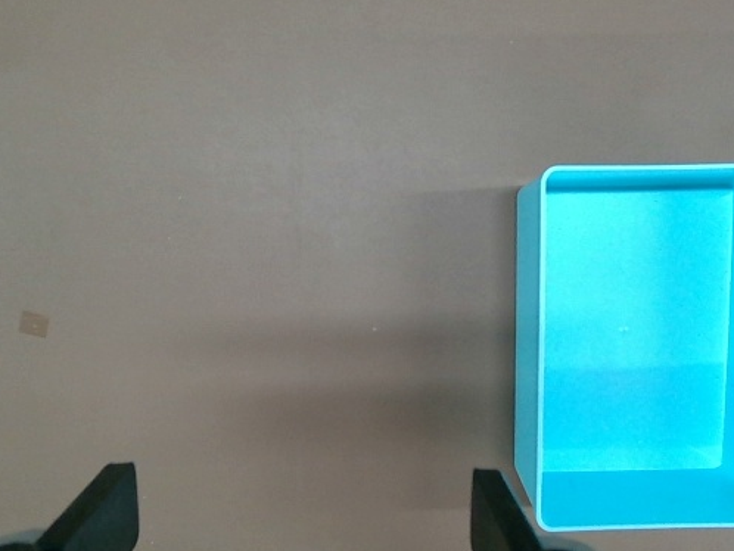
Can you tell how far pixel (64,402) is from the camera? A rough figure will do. 58cm
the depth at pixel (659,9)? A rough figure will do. 57cm
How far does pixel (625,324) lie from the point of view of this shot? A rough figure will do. 59cm
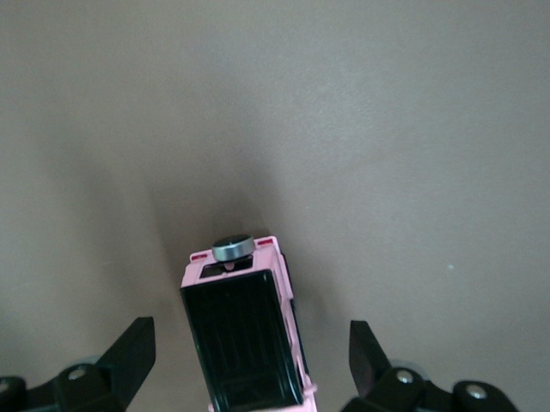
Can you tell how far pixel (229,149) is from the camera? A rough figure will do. 18cm
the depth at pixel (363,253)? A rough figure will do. 19cm
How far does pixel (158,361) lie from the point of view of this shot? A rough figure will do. 20cm
